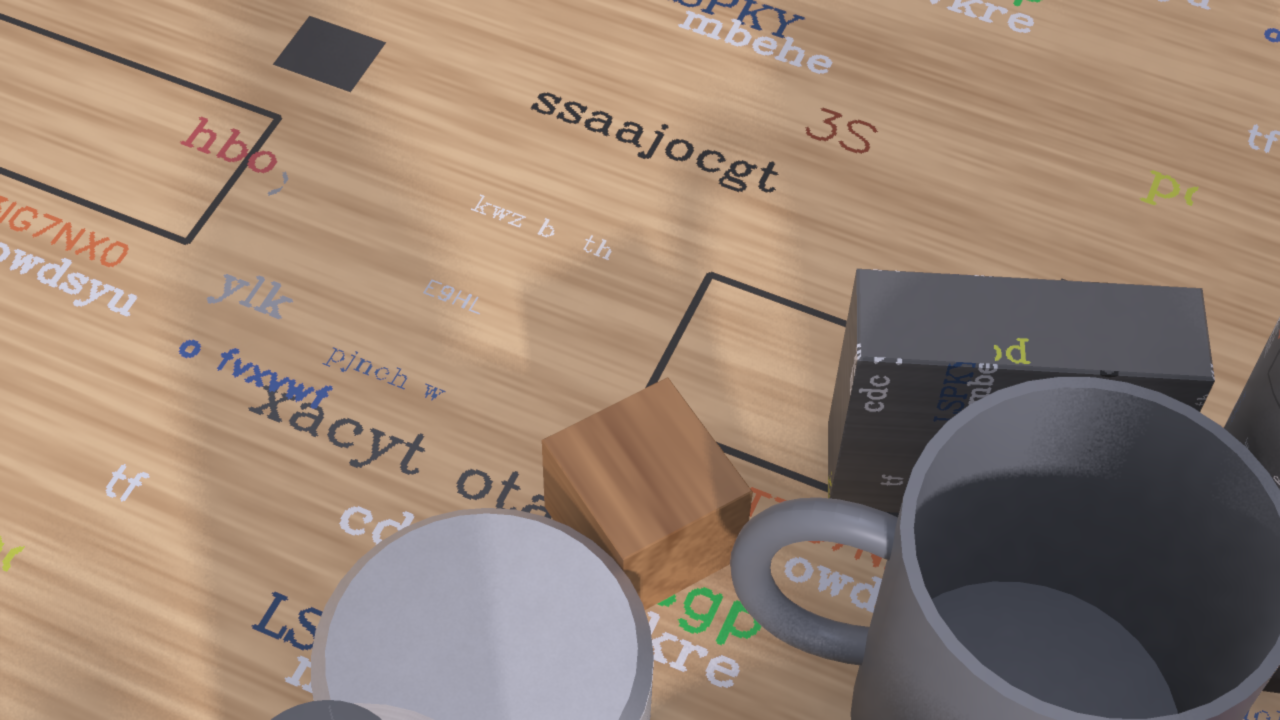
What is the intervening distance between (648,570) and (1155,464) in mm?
132

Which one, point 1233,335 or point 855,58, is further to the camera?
point 855,58

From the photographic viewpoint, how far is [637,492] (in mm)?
498

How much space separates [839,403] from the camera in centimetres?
51.9

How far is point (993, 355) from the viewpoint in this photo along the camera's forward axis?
1.564 feet

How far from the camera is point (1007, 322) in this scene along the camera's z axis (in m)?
0.48

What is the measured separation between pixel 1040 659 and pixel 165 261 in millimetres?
283

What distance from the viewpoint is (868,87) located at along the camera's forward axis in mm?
628

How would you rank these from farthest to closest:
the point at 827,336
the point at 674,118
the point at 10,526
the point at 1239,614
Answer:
the point at 674,118 > the point at 827,336 > the point at 10,526 > the point at 1239,614

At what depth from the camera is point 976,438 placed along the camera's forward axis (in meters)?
0.45

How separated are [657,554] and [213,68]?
0.24 metres

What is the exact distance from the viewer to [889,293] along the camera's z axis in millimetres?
487

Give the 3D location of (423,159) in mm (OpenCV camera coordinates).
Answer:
(-69, -63, 607)

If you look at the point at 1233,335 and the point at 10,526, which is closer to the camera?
the point at 10,526

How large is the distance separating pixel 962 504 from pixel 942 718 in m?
0.07

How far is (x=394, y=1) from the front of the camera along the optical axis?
25.42 inches

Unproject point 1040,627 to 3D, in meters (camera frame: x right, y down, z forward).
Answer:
(0.107, 0.072, 0.513)

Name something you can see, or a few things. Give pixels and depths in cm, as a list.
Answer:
- mug (1051,566): 51.1 cm
